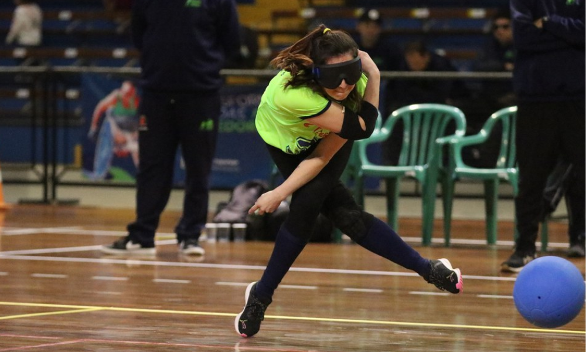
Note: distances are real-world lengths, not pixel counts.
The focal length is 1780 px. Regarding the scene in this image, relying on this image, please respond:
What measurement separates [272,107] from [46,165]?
44.8 feet

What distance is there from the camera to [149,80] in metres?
12.5

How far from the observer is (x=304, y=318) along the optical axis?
26.7 feet

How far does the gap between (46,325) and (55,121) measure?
13.7 metres

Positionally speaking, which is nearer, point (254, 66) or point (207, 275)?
point (207, 275)

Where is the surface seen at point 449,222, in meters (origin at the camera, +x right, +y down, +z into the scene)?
(1.27, 0.37, 14.42)

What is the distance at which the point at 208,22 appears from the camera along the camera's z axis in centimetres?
1251

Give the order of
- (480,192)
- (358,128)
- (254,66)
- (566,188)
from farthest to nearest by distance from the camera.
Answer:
(254,66) > (480,192) > (566,188) > (358,128)

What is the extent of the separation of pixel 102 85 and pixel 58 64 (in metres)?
11.8

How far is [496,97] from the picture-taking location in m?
18.0

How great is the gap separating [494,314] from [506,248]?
18.9ft

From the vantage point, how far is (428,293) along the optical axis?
9.77 metres

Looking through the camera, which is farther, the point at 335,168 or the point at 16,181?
the point at 16,181

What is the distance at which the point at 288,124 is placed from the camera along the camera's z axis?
289 inches

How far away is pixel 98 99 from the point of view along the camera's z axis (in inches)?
775

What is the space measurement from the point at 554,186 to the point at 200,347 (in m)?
7.02

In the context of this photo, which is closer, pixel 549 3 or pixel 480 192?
pixel 549 3

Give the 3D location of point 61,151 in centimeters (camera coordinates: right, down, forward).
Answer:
(-294, -31, 2250)

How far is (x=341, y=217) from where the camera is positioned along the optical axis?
7.63 meters

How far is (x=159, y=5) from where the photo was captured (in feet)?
40.8

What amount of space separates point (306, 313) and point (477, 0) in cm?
2164

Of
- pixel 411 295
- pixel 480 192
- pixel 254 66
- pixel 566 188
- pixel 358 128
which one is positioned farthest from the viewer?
pixel 254 66

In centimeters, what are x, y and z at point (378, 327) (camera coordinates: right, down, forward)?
(37, 66, 776)
